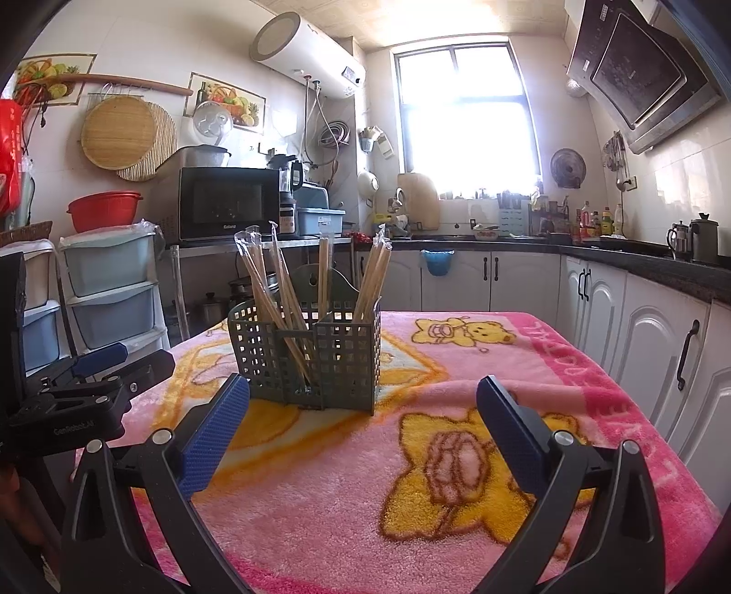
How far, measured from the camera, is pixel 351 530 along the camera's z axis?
0.147 metres

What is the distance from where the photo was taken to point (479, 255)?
56.92 inches

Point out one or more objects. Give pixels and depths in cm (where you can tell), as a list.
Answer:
- grey-green slotted utensil holder (310, 357): 30.3 cm
- dark counter (656, 267)

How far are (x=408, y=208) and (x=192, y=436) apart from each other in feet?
7.076

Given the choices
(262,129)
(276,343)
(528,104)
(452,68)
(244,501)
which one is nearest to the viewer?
(244,501)

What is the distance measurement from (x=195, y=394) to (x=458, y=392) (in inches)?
13.93

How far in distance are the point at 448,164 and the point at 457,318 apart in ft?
5.994

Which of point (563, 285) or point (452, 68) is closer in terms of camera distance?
point (563, 285)

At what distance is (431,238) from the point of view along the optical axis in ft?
6.636

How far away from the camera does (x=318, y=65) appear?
4.373ft

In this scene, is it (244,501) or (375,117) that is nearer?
(244,501)

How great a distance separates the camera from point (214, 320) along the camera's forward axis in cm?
112.4

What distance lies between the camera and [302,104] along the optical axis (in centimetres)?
169.0

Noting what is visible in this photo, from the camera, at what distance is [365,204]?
2.095 m

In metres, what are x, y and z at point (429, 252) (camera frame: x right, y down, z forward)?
(0.364, -0.262, 1.483)

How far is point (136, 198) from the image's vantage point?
65.4 cm

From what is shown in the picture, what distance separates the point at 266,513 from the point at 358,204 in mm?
2044

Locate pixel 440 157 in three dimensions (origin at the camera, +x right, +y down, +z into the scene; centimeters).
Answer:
(63.3, -116.6, 201.8)
